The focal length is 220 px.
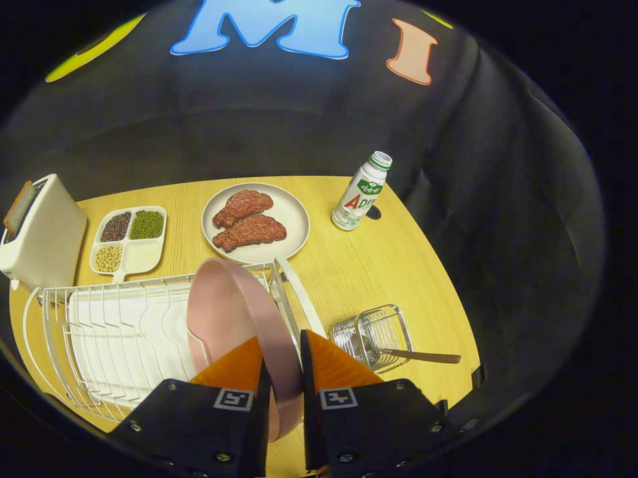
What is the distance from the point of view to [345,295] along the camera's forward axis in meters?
0.367

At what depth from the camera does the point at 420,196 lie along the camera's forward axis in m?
0.822

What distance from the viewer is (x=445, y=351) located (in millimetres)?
337

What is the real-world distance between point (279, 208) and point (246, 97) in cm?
28.0

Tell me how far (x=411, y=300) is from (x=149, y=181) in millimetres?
657

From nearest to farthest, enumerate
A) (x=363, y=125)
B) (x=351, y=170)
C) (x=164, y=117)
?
(x=164, y=117), (x=363, y=125), (x=351, y=170)

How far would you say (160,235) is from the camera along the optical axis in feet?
1.005

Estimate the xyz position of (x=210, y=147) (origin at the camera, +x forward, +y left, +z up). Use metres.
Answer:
(0.391, 0.227, 0.235)

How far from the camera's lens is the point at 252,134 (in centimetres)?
40.9

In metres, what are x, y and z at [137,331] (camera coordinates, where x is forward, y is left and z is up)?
(0.201, 0.254, -0.152)

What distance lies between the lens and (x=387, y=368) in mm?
287

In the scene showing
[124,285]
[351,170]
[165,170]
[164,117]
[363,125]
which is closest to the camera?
[124,285]

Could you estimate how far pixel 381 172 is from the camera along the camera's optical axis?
1.134ft

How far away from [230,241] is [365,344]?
0.288 metres

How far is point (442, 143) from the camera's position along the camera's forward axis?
2.099 feet

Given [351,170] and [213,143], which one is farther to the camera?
[351,170]

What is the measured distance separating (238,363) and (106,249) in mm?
375

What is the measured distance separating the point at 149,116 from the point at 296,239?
0.418m

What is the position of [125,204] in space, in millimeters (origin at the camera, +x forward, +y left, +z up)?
(333, 417, 97)

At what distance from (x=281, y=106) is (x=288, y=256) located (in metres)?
0.356

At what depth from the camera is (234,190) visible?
414 millimetres

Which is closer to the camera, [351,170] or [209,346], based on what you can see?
[209,346]

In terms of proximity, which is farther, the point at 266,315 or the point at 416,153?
the point at 416,153
